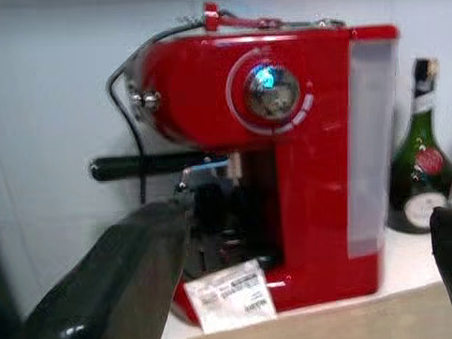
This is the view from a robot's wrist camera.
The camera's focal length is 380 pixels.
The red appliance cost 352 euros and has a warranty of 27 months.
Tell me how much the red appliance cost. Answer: 352 euros
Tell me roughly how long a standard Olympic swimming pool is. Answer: An Olympic swimming pool is 50 metres long.
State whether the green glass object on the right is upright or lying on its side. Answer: It is standing upright.
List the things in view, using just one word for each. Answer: Machine, bottle, sachet, cable, gripper, counter, wall
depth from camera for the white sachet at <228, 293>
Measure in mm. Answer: About 377 mm.
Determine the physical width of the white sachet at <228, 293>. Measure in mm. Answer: About 76 mm.
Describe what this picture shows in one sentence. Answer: A red coffee machine stands on a pale counter with a white sachet in front of it and a green bottle to its right.
